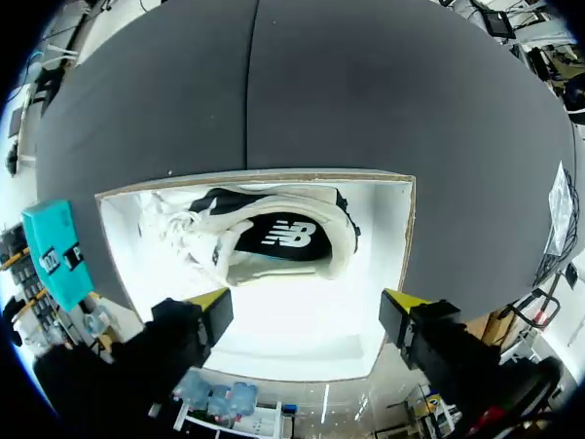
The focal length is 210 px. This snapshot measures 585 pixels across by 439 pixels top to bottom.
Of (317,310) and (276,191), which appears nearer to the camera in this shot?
(276,191)

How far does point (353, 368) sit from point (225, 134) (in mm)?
393

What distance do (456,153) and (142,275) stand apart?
0.54 m

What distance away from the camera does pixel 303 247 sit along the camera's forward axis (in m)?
0.23

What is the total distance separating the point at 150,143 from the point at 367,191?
1.104ft

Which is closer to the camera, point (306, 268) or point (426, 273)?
point (306, 268)

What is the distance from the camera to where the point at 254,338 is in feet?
1.04

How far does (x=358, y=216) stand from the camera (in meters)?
0.26

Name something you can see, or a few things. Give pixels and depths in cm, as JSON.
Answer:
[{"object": "shoe", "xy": [271, 236], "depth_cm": 23.3}]

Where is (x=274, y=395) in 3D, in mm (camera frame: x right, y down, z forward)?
(-185, 1588, 1338)

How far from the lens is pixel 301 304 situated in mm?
301

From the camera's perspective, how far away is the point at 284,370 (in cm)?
26.3

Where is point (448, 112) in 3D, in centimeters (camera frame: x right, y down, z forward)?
(23.2, -16.4, 21.1)

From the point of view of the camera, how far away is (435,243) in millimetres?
268

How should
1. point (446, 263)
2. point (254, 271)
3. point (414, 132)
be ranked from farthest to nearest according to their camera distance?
point (446, 263), point (414, 132), point (254, 271)

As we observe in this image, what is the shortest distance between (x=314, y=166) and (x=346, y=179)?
10.2cm

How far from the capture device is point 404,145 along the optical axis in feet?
0.77

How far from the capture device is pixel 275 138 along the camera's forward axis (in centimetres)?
24.6
